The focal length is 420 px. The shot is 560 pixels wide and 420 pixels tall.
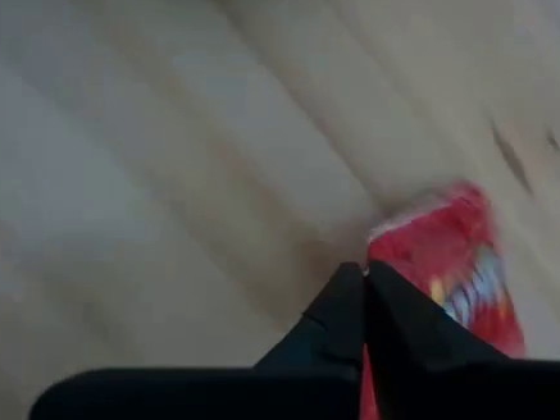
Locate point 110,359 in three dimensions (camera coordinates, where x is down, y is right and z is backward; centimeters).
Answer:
(4.3, -4.9, -12.5)

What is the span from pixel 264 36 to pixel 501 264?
4.44 inches

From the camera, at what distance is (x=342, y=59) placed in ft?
0.438

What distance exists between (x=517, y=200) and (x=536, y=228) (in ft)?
0.044

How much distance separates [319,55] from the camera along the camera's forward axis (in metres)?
0.132

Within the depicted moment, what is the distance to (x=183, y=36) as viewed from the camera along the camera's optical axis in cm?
12.5

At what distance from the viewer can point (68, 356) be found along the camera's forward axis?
4.85 inches

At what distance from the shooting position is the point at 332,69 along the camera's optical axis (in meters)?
0.133

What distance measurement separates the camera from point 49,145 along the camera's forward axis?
12.1 centimetres

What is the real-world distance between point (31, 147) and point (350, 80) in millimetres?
96

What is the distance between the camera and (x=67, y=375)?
12.3 centimetres

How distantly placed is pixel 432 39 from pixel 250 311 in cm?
10.9

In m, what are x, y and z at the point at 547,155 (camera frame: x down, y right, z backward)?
(-0.020, 0.099, -0.147)

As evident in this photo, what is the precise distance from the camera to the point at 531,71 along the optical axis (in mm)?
144

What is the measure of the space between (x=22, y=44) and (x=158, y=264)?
0.071 meters

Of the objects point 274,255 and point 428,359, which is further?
point 274,255

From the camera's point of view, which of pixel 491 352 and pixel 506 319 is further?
pixel 506 319

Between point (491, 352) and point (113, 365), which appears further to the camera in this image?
point (113, 365)

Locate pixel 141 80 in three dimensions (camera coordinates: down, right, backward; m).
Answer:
(-0.038, -0.040, -0.124)

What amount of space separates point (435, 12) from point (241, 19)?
0.217 feet

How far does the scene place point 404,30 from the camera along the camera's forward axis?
136 millimetres
